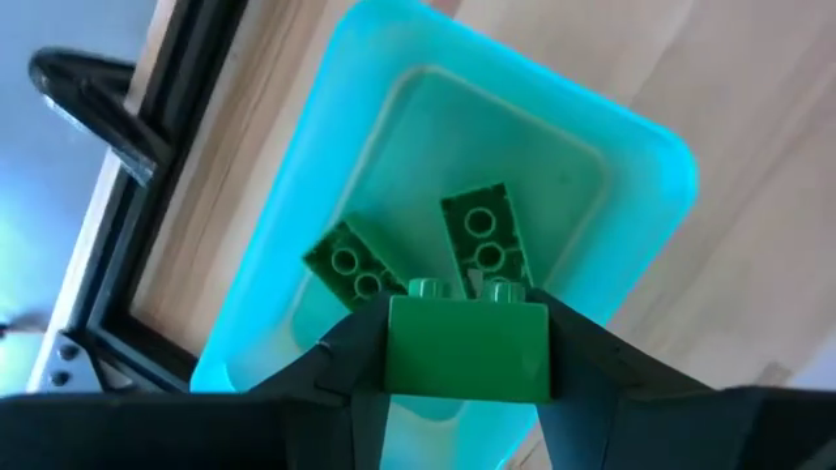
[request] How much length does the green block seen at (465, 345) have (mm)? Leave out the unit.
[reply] 31
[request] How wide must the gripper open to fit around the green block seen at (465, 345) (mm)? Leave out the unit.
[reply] 18
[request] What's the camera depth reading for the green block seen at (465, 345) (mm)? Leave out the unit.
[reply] 80
